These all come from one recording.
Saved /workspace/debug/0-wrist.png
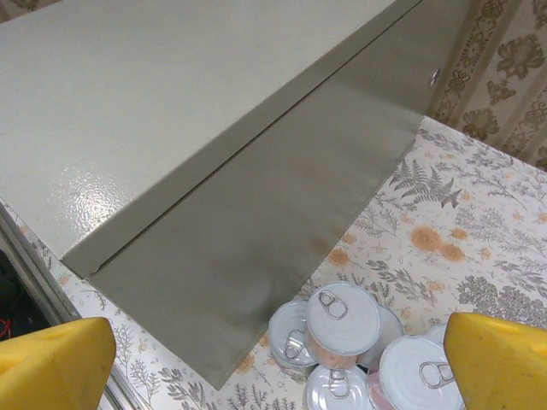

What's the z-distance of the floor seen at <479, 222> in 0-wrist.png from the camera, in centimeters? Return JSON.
{"estimate_cm": 53.5}
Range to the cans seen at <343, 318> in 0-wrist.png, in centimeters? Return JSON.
{"estimate_cm": 32.9}
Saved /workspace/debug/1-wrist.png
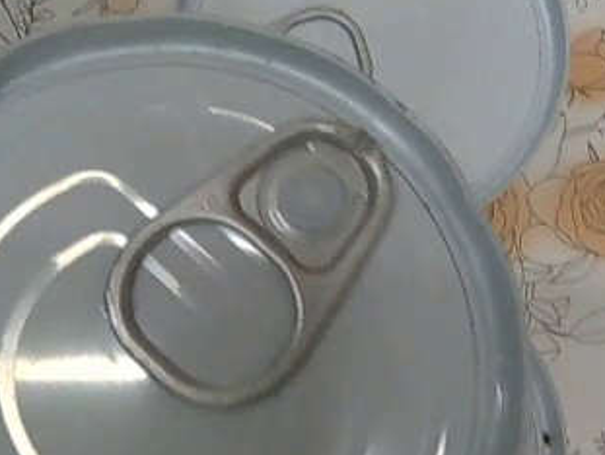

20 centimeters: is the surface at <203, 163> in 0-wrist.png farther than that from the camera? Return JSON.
{"estimate": false}
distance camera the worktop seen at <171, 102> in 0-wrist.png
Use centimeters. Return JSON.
{"estimate_cm": 17.5}
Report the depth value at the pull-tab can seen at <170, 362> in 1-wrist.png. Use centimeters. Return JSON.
{"estimate_cm": 7.4}
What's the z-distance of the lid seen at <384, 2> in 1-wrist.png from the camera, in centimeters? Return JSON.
{"estimate_cm": 15.1}
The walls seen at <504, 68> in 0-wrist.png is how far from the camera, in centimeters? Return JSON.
{"estimate_cm": 55.8}
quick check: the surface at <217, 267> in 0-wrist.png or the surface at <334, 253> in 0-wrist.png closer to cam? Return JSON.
{"estimate": "surface at <217, 267> in 0-wrist.png"}
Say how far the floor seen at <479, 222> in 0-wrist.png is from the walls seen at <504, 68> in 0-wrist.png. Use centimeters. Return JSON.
{"estimate_cm": 26.6}
